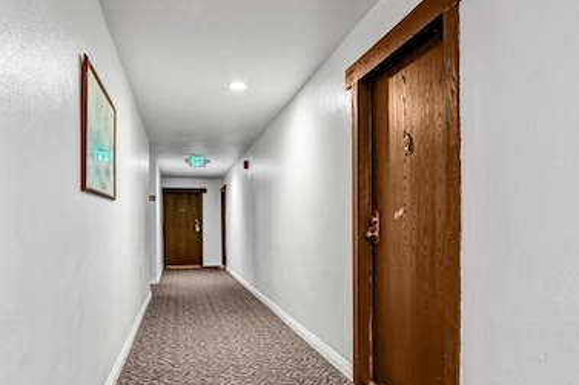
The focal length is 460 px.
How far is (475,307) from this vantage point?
169 centimetres

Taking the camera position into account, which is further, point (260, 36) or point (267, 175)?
point (267, 175)

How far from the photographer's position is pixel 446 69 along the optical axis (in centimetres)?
191

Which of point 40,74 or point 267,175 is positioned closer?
point 40,74

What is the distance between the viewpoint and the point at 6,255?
122 cm

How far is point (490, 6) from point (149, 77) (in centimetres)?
298

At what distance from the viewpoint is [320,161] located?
368cm

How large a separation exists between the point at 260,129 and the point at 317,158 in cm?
239

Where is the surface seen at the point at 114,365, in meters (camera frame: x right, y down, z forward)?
(-1.13, 1.13, 2.98)

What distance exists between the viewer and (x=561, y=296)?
1319mm

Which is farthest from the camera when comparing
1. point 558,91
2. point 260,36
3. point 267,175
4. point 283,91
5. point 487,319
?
point 267,175

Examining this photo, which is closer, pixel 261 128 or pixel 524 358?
pixel 524 358

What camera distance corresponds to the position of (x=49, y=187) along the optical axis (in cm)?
163

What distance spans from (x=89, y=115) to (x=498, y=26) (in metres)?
1.82

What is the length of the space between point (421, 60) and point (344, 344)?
187cm

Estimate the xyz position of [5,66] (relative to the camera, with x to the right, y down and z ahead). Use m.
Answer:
(-0.73, -0.32, 1.27)

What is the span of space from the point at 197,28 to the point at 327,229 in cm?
163

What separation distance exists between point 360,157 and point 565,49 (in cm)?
155

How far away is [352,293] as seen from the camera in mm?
2931

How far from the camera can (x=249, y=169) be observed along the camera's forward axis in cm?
732

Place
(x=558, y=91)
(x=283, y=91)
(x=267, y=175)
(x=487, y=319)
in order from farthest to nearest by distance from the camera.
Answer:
(x=267, y=175), (x=283, y=91), (x=487, y=319), (x=558, y=91)

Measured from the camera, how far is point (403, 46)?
7.70ft

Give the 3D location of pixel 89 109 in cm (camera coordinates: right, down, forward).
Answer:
(-94, -39, 228)
